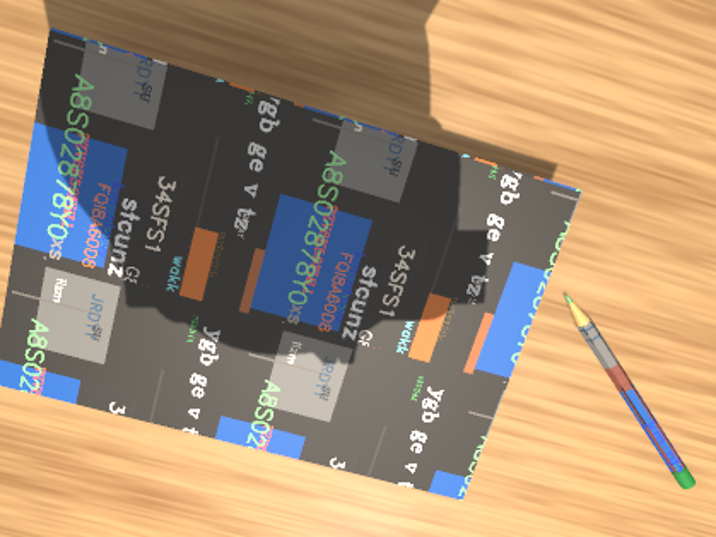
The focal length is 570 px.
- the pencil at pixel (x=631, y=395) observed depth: 0.267 m
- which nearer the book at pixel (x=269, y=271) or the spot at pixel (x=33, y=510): The book at pixel (x=269, y=271)
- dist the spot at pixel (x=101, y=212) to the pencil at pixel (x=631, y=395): 0.243 m
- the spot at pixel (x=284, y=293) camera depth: 0.219 m
